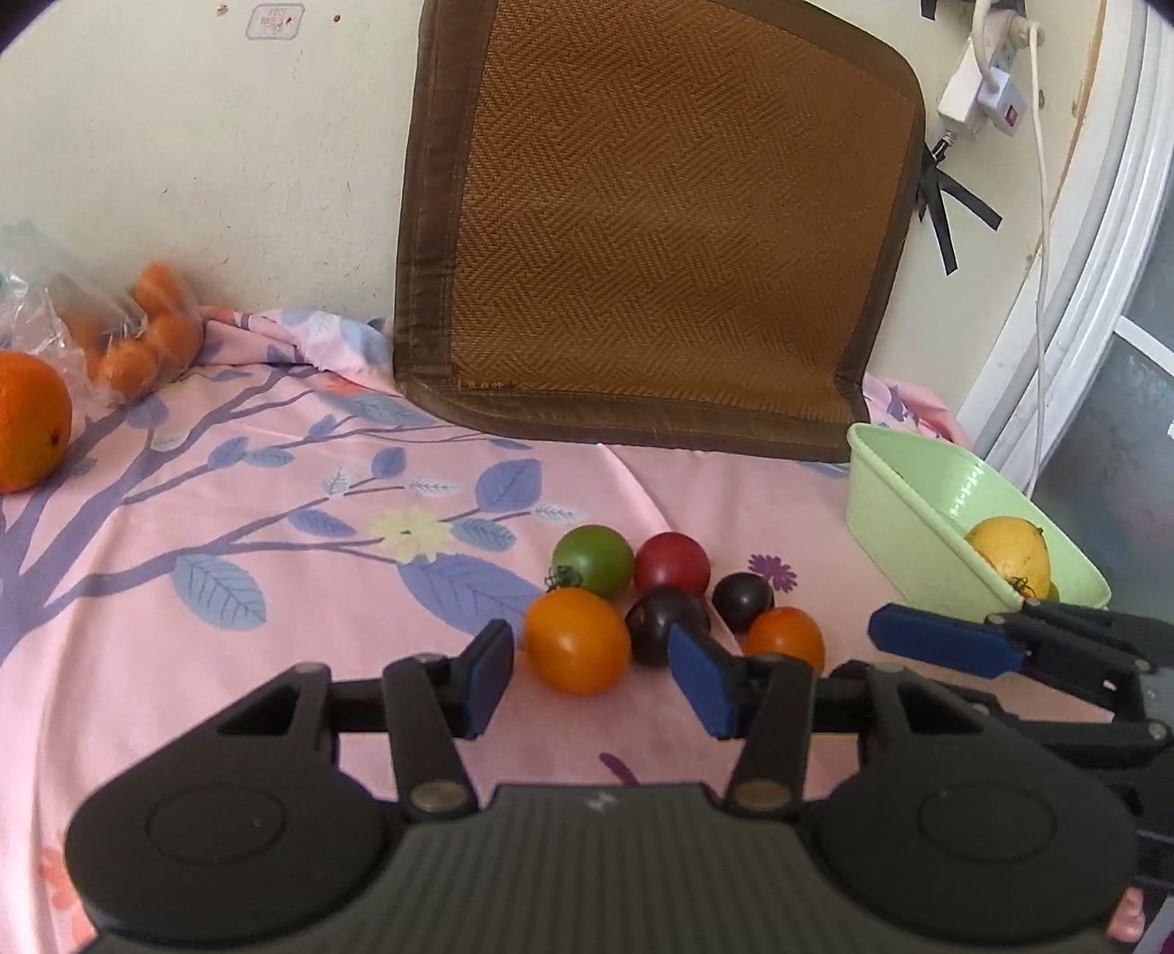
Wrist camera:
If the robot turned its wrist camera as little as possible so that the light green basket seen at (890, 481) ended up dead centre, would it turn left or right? Right.
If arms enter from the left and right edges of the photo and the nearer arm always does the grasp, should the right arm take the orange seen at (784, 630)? Yes.
